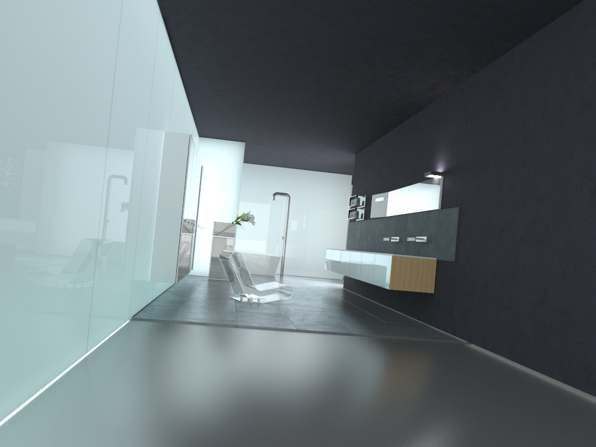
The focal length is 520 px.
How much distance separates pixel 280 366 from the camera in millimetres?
4621

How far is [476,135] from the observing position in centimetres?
722

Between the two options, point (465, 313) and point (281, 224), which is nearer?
point (465, 313)

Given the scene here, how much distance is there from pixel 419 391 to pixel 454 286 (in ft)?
11.6

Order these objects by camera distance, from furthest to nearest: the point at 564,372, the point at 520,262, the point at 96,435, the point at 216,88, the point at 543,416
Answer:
1. the point at 216,88
2. the point at 520,262
3. the point at 564,372
4. the point at 543,416
5. the point at 96,435

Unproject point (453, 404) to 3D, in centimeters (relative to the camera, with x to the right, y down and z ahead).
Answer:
(119, 130, 393)

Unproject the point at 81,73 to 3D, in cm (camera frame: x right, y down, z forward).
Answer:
(-148, -111, 354)

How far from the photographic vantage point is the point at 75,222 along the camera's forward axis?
3730 mm

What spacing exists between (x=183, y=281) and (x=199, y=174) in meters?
2.98

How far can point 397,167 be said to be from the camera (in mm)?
10678

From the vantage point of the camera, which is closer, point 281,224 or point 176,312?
point 176,312

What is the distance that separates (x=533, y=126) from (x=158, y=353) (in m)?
4.70

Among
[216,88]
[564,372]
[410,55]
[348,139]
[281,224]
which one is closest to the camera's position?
[564,372]

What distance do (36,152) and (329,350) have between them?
366 centimetres

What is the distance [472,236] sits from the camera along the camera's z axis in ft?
23.2

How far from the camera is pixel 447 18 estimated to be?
5.82 meters

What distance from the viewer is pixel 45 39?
112 inches

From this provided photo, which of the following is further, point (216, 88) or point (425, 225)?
point (216, 88)

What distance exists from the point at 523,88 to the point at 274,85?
4220 mm

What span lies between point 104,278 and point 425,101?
6.44 m

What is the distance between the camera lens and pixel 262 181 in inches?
712

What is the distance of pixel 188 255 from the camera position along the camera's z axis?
923cm

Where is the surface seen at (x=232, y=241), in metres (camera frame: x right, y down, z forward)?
(-1.69, 0.17, 13.35)
